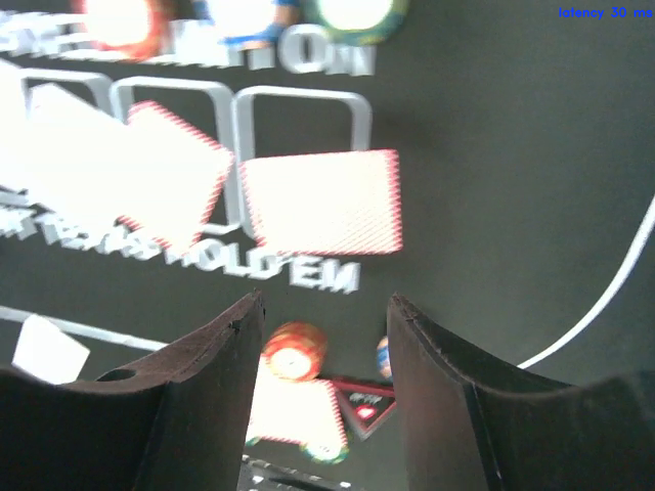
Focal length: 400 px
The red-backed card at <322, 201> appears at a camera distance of 24.1 centimeters.
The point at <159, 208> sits 27.2 centimeters from the camera.
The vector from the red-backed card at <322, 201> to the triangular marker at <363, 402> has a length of 16.5 centimeters.
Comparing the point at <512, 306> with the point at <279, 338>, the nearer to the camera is the point at <512, 306>.
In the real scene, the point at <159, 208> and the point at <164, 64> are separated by 9.3 centimeters, point to point.
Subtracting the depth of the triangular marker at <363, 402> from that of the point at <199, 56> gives -9.3 centimeters.
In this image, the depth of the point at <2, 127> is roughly 27.0 centimeters.
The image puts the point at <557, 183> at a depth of 20.5 centimeters.
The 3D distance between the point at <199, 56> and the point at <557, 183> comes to 20.1 centimeters.
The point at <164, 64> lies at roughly 22.3 centimeters from the camera.
